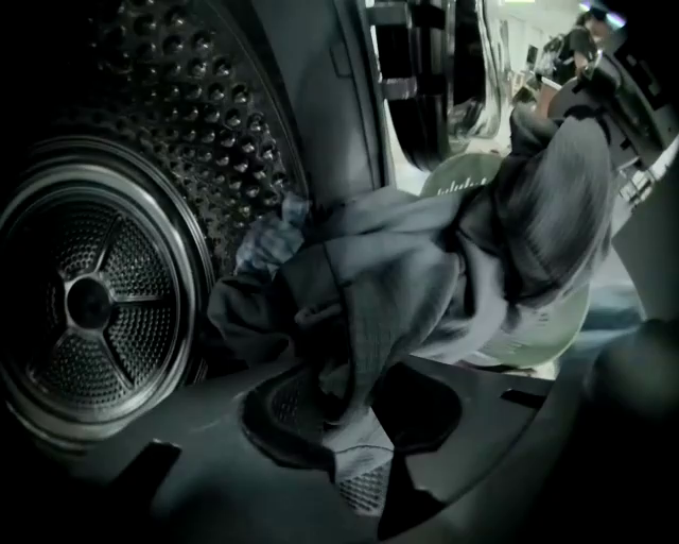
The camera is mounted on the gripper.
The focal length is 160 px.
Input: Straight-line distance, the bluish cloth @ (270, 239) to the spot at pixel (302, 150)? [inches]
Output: 4.3 in
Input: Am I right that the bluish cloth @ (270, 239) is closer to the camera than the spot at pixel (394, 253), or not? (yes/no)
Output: no
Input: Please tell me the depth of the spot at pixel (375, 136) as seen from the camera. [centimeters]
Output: 11.6 cm
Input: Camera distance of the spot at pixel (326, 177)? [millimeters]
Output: 156 mm
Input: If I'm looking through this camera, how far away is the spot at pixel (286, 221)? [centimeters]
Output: 19.6 cm
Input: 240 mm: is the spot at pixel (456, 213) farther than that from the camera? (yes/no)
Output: no
